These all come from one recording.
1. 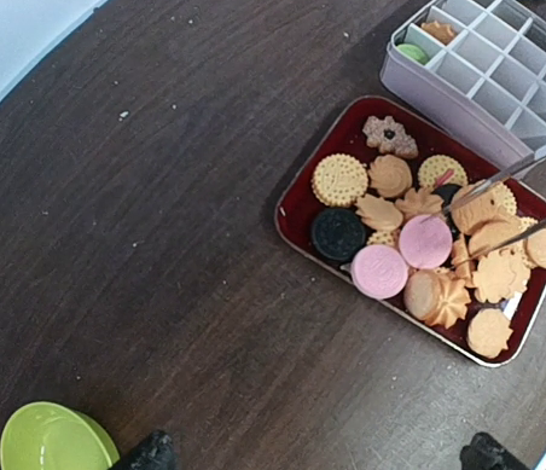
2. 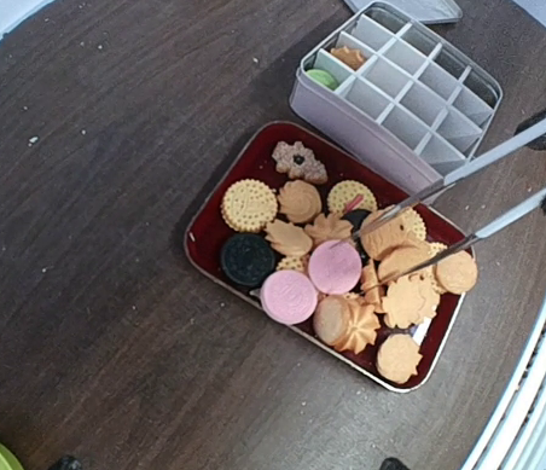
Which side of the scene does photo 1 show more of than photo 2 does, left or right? Left.
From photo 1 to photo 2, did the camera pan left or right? Right.
